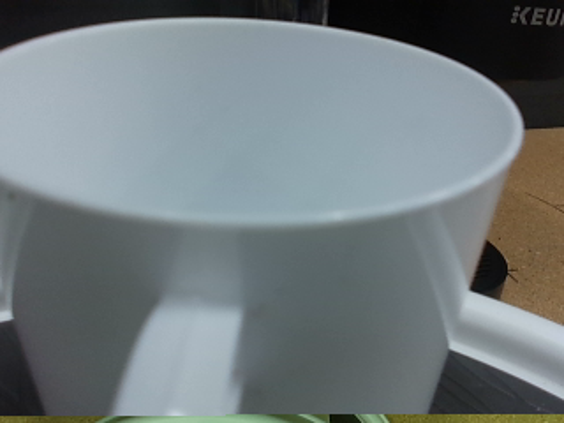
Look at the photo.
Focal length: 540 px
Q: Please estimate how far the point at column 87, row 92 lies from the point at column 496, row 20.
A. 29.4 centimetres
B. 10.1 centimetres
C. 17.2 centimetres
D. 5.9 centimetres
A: A
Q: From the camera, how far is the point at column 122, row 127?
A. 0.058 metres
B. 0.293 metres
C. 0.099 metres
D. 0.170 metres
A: C
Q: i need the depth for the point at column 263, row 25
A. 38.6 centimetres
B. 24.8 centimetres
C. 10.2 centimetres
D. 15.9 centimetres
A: C
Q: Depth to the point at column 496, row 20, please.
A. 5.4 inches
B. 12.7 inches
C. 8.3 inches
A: B
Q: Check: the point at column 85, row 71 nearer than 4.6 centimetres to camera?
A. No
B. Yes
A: A
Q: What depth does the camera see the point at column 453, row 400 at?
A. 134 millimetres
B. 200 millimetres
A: A
